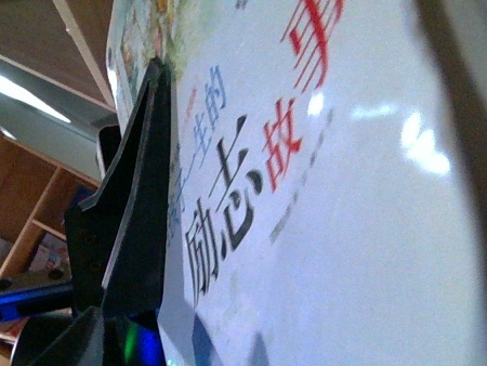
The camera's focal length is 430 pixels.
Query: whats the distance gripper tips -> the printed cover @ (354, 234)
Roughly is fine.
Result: About 0.04 m
